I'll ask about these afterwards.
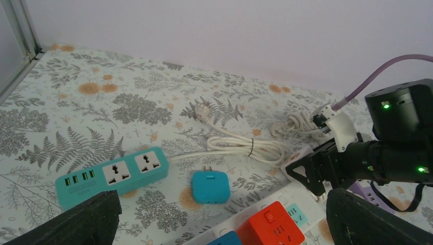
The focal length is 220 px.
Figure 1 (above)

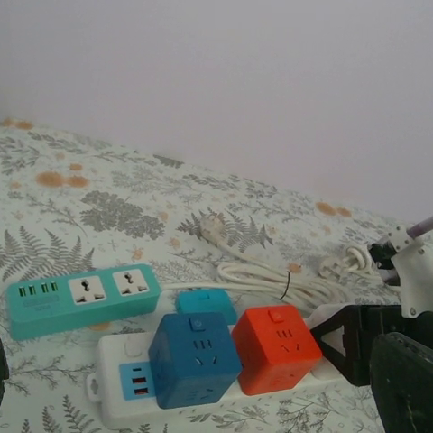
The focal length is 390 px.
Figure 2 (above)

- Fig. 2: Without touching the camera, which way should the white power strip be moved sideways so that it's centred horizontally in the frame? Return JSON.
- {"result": "right"}
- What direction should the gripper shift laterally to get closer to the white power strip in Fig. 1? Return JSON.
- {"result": "right"}
